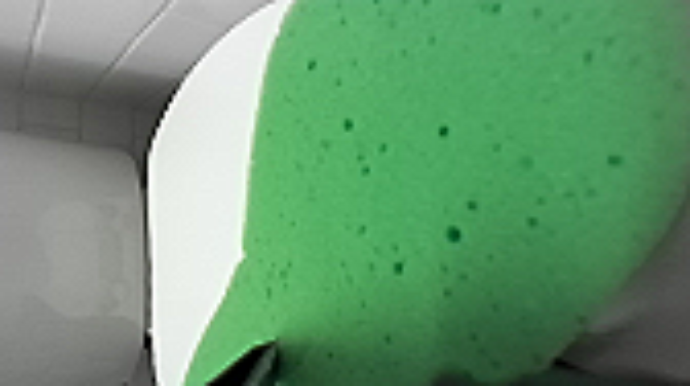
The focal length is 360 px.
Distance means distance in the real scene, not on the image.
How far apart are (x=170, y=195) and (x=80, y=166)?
0.114m

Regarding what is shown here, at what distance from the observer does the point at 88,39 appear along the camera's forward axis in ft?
1.369

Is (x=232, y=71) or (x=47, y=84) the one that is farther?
(x=47, y=84)

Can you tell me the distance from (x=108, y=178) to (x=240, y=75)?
23.5cm

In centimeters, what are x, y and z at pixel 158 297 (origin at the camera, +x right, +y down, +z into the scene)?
(-19.6, 11.2, 39.6)

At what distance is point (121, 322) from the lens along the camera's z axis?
419 mm

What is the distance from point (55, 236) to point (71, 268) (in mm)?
39

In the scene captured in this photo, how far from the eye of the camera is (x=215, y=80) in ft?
1.069

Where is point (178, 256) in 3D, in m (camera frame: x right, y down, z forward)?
(-0.166, 0.064, 0.381)

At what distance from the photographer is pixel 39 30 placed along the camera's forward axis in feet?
1.306

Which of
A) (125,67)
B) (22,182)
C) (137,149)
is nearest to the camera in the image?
(22,182)

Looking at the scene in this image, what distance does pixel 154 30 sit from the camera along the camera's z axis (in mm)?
391

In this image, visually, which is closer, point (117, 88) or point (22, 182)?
point (22, 182)

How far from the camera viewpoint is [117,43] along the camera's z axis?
0.426 meters

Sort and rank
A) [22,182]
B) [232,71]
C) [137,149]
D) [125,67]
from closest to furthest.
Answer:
[232,71] → [22,182] → [125,67] → [137,149]

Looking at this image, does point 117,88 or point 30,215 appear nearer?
point 30,215

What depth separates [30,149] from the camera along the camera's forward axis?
384mm

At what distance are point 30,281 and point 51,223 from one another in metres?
0.061

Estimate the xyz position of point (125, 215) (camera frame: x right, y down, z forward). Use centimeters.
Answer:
(-24.4, 2.3, 41.6)

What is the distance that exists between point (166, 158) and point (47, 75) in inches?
12.81

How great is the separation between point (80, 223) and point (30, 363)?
0.161m

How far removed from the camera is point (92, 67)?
51.2cm

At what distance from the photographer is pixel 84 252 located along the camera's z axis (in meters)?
0.391
